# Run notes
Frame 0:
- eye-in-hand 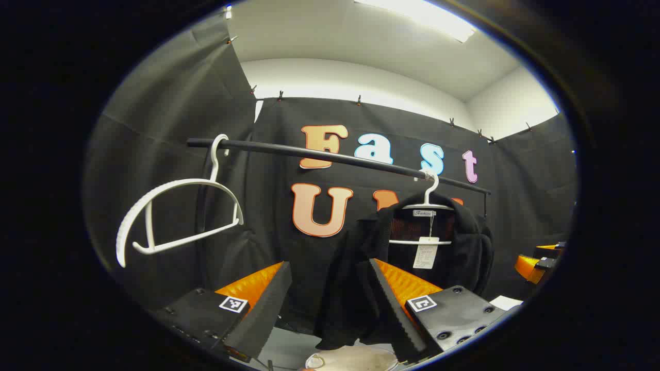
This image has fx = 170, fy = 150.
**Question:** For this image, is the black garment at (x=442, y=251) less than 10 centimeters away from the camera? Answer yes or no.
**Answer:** No

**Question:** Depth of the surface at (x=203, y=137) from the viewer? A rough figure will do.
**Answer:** 53 centimeters

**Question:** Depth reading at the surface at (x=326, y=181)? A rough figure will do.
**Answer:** 88 centimeters

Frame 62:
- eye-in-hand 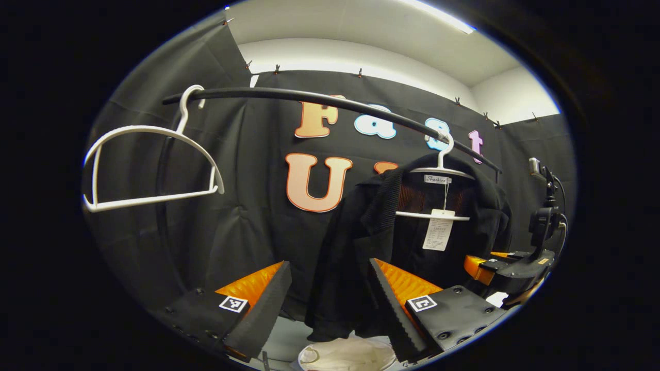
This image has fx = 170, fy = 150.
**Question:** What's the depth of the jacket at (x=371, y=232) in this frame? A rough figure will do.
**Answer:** 26 centimeters

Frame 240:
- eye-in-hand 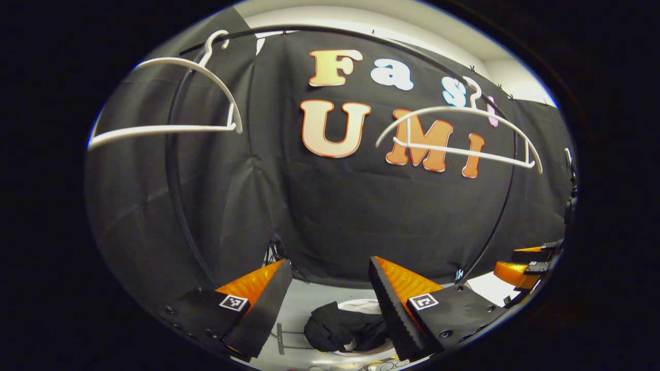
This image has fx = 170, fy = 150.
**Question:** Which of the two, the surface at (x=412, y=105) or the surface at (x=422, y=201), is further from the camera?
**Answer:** The surface at (x=422, y=201)

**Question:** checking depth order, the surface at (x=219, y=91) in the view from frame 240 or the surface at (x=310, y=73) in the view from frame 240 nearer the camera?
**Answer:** The surface at (x=219, y=91) in the view from frame 240

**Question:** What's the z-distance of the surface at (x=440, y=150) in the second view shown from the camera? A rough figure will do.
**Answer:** 77 centimeters

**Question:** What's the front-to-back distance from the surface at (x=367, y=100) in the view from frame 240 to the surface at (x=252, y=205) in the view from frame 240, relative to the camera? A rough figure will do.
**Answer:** 11 centimeters

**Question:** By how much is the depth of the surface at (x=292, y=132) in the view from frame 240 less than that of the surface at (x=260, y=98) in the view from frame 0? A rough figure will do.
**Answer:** 36 centimeters

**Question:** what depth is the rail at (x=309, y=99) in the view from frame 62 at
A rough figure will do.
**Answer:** 19 centimeters

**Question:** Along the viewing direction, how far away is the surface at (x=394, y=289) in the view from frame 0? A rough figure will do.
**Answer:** 9 centimeters

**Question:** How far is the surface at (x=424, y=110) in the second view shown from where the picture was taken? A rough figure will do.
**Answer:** 83 centimeters

